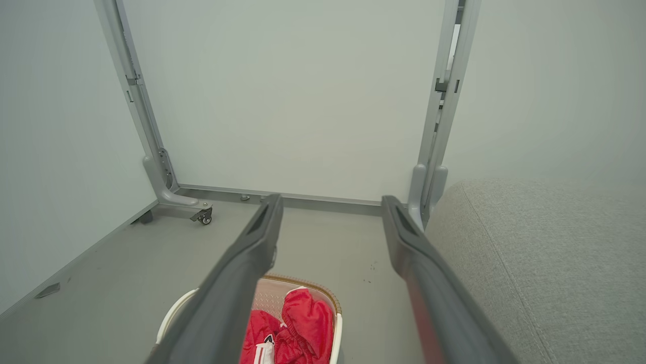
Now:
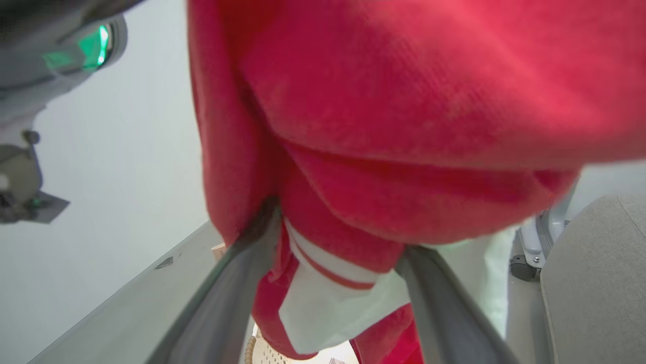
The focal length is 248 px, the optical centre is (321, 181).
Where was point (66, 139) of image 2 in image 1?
out of view
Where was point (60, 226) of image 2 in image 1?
out of view
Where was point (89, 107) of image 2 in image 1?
out of view
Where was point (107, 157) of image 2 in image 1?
out of view
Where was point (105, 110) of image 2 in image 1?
out of view
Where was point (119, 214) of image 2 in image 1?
out of view
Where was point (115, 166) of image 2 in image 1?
out of view
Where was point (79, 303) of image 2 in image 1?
out of view
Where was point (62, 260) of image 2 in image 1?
out of view
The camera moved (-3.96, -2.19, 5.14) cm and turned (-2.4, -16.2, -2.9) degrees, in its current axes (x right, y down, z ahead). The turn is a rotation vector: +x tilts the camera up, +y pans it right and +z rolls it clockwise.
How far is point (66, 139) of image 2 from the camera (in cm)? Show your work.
In image 1: out of view, so can't triangulate
Depth ≈ 48.7 cm
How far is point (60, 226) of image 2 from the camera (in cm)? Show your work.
In image 1: out of view, so can't triangulate
Depth ≈ 50.2 cm
